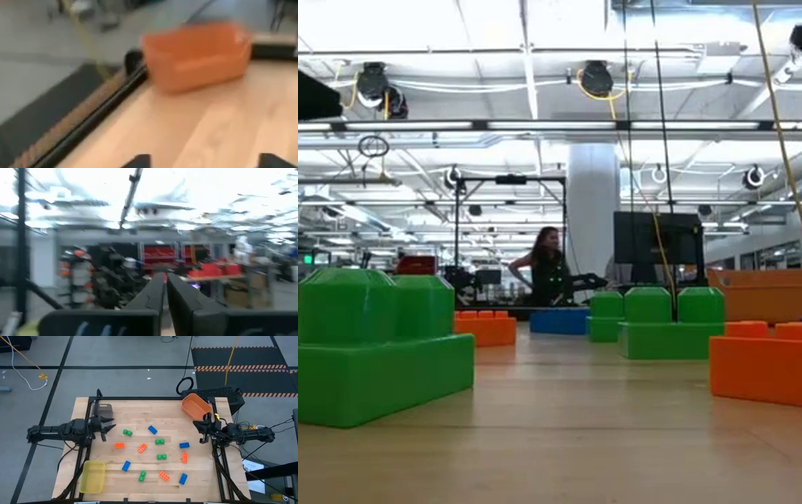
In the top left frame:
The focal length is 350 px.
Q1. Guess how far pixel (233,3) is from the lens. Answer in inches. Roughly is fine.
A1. 154

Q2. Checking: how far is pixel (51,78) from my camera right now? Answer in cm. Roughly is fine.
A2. 283

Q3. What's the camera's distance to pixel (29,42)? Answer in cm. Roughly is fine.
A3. 380

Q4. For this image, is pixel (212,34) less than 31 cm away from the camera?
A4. No.

